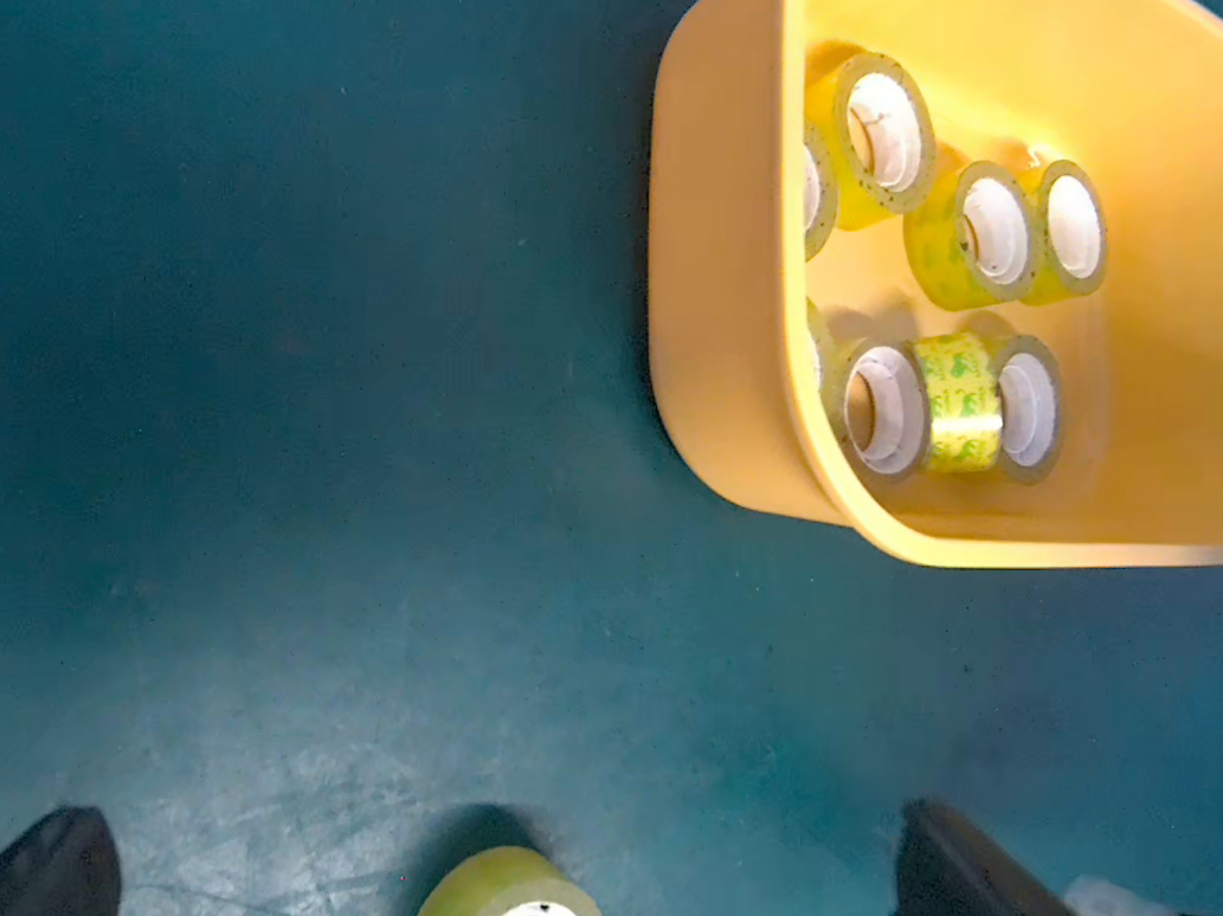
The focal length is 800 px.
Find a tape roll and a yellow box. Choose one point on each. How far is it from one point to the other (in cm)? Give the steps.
Tape roll: pixel (863, 101), depth ≈ 24.3 cm
Yellow box: pixel (1060, 56), depth ≈ 26.2 cm
Offset in the image plane ≈ 7.6 cm
Depth offset = 26.2 − 24.3 = 1.9 cm
Distance = √(offset in the image plane² + depth offset²) = √(7.6² + 1.9²) = 7.8 cm
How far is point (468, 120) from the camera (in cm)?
19.7
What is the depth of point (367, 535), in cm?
17.7
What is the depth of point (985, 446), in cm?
22.8
